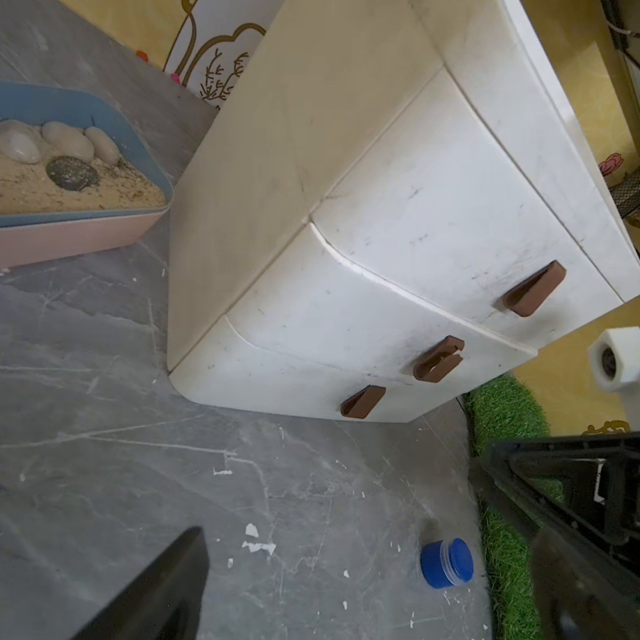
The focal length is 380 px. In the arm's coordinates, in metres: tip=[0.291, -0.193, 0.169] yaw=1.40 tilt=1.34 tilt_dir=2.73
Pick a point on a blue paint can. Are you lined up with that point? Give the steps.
Blue paint can: pixel (446, 556)
Where the gripper would land if it went straight down: (115, 634)
Gap right in the image ≈ 0.227 m
Gap up in the image ≈ 0.068 m
Image right, in the arm's axes = (cos(yaw), sin(yaw)) = (cos(1.40), sin(1.40)) = (0.170, 0.985)
Image up, in the arm's axes = (-sin(yaw), cos(yaw)) = (-0.985, 0.170)
Move = gap right * image right + gap up * image up = 0.227 * (0.170, 0.985) + 0.068 * (-0.985, 0.170) = (-0.028, 0.235) m
Target = tip + move = (0.291, -0.193) + (-0.028, 0.235) = (0.263, 0.042) m
Distance to move = sqrt((-0.028)^2 + 0.235^2) = 0.237 m
Lined up (within 0.02 m)? 0.237 >= 0.02, so no
